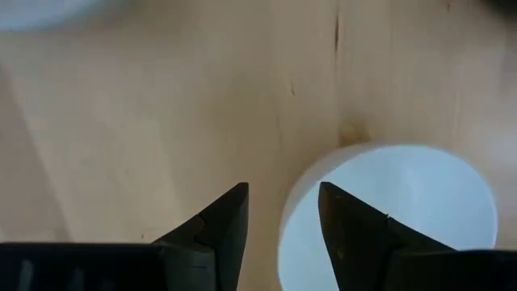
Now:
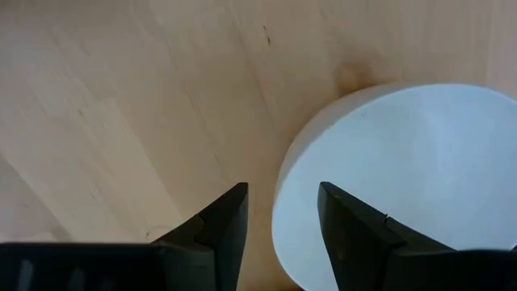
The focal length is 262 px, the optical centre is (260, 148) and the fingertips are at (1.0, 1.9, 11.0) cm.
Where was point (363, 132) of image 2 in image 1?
[356, 178]
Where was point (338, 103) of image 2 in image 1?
[338, 152]
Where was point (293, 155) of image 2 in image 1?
[298, 193]
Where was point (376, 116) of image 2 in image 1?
[369, 166]
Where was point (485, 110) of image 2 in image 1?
[451, 170]
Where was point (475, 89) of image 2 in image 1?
[443, 153]
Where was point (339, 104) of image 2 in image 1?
[339, 153]
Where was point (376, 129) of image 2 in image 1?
[367, 177]
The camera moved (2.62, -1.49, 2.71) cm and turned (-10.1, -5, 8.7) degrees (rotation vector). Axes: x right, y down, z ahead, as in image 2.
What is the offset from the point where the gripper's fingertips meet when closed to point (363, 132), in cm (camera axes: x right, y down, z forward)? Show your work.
Match in image 1: (356, 178)
Lens distortion: small
Without the rotation = (356, 178) rotated by (10.1, 5, -8.7) degrees = (383, 115)
Parallax in x = 383 - 363 = 20 px
Pixels from centre = 383 - 260 = 123 px
Depth = (focal length * move right - pixels from centre * move ahead) / parallax = (262 * 2.62 - 123 * 2.71) / 20 = (686.44 - 333.33) / 20 = 353.11 / 20 = 17.7 cm
Right of the camera = (x - centre x) * depth / focal length = (363 - 260) * 17.7 / 262 = 7.0 cm
Down from the camera = (y - centre y) * depth / focal length = (132 - 148) * 17.7 / 262 = -1.1 cm
Offset = (right, down, depth) - fingertips = (7.0, -1.1, 17.7) - (1.0, 1.9, 11.0) = (6.0, -3.0, 6.7) cm
Between the fingers? no
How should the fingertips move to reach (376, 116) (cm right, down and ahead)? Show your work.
Match in image 1: (369, 166)
Lens distortion: small
Without the rotation = (369, 166) rotated by (10.1, 5, -8.7) degrees = (396, 100)
Parallax in x = 396 - 376 = 20 px
Pixels from centre = 396 - 260 = 136 px
Depth = (focal length * move right - pixels from centre * move ahead) / parallax = (262 * 2.62 - 136 * 2.71) / 20 = (686.44 - 368.56) / 20 = 317.88 / 20 = 15.9 cm
Right of the camera = (x - centre x) * depth / focal length = (376 - 260) * 15.9 / 262 = 7.0 cm
Down from the camera = (y - centre y) * depth / focal length = (116 - 148) * 15.9 / 262 = -1.9 cm
Offset = (right, down, depth) - fingertips = (7.0, -1.9, 15.9) - (1.0, 1.9, 11.0) = (6.0, -3.8, 4.9) cm
Between the fingers? no
